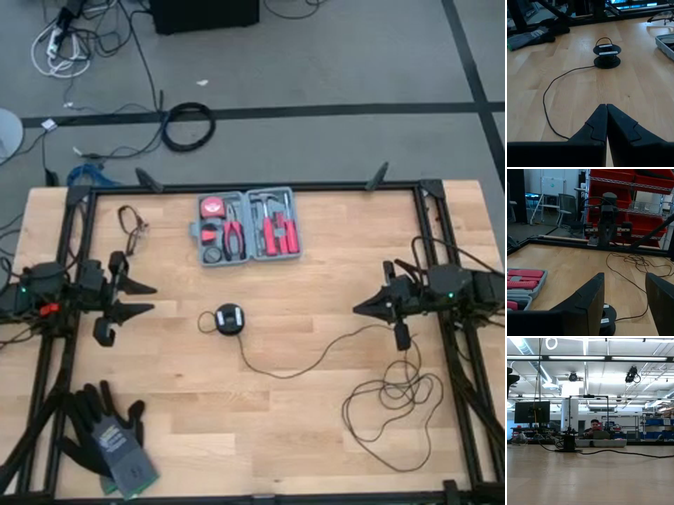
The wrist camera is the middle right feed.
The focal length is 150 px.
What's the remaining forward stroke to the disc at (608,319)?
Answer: 13 centimetres
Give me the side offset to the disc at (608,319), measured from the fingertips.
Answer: 2 centimetres left
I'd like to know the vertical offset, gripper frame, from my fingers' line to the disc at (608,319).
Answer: 16 centimetres down
